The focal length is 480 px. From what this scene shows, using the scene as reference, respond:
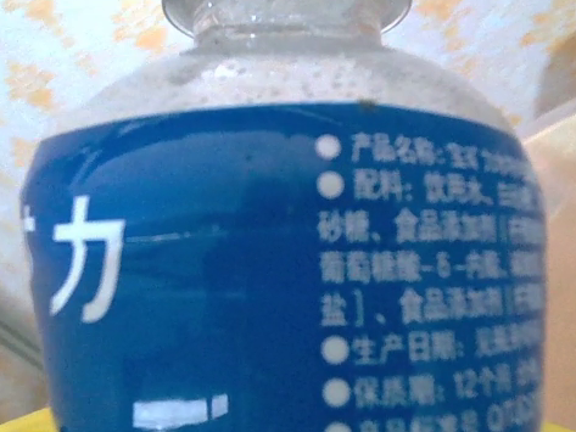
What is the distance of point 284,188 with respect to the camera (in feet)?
0.177

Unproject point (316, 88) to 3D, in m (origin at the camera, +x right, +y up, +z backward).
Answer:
(0.003, 0.016, -0.059)

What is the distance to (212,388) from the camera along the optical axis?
0.051 meters

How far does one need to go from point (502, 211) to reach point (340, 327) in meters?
0.028

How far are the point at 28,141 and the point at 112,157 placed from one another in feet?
1.669

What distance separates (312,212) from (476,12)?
330 millimetres

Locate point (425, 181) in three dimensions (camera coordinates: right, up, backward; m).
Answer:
(0.017, 0.004, -0.058)

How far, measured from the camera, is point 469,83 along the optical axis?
0.359 metres

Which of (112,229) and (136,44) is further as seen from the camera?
(136,44)

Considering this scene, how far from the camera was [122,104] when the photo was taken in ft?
0.203

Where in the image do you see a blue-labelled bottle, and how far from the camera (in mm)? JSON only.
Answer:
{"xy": [290, 308], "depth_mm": 52}

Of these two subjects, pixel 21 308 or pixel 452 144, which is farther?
pixel 21 308

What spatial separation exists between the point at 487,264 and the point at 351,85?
1.12 inches

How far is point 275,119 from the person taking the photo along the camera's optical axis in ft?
0.185

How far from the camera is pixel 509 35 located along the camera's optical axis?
0.332 metres

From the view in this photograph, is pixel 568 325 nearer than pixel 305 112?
No

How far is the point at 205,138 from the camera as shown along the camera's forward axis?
0.056 m

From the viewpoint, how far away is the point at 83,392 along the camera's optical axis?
0.185 feet
